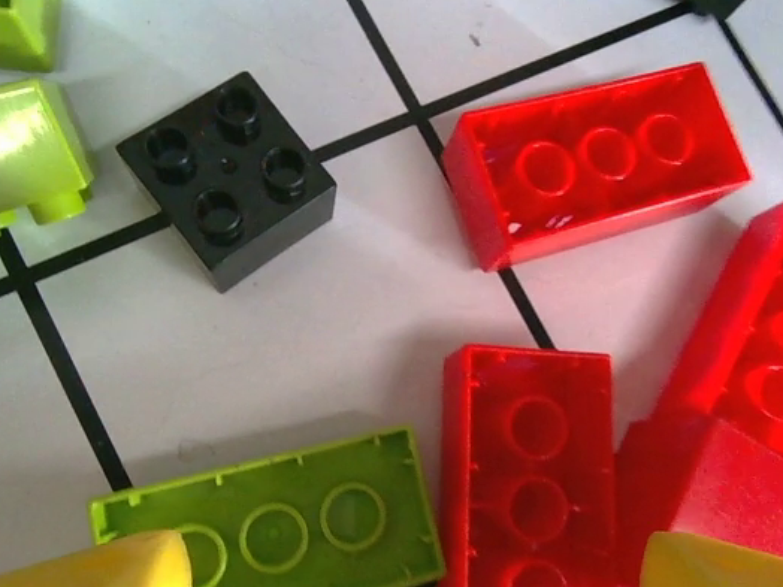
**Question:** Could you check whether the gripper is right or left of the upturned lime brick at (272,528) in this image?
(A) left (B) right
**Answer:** (B)

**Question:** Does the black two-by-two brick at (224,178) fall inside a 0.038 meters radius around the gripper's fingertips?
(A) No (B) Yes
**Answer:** (A)

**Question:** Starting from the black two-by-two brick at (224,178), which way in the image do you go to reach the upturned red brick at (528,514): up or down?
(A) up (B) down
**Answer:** (B)

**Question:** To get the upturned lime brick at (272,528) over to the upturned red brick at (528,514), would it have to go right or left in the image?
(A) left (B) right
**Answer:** (B)

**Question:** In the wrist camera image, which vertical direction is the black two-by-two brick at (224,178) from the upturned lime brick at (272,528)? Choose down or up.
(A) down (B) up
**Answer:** (B)

